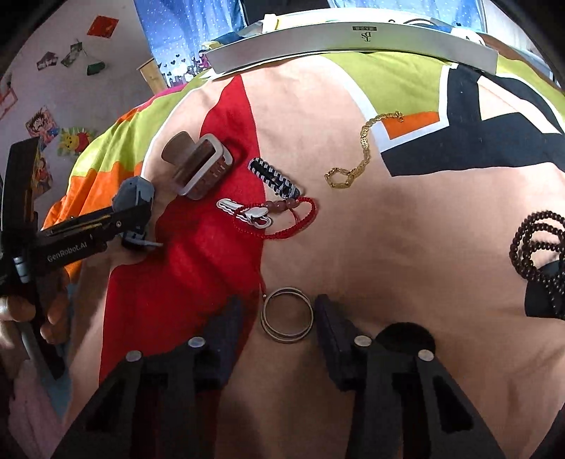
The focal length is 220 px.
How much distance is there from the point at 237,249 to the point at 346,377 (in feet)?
0.35

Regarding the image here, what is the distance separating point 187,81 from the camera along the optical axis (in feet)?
2.95

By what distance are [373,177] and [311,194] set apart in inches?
1.97

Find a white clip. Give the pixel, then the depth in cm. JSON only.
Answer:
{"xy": [246, 214], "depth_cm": 16.1}

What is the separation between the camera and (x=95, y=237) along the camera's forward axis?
0.12m

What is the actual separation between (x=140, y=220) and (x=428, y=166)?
24.0cm

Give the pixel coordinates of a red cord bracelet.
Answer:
[304, 217]

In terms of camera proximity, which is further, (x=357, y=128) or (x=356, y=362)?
(x=357, y=128)

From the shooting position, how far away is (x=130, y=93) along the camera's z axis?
1.40 meters

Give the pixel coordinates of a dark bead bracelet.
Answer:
(536,243)

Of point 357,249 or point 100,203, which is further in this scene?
point 100,203

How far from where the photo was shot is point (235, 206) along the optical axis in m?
0.18

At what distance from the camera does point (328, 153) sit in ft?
0.54

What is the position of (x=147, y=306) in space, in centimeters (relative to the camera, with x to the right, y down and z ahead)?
(-8.3, 3.8, 11.5)

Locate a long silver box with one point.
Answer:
[353,41]

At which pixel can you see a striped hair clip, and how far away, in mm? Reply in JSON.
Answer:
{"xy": [274, 179], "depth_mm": 170}

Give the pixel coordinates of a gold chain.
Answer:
[363,147]

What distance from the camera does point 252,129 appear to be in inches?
7.52

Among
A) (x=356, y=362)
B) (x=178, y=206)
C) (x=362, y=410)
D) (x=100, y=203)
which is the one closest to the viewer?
(x=362, y=410)

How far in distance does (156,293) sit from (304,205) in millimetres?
121

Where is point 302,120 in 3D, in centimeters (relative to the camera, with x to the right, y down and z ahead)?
(2.2, -11.4, 17.4)

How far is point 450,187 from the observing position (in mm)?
113

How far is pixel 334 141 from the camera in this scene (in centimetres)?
16.4
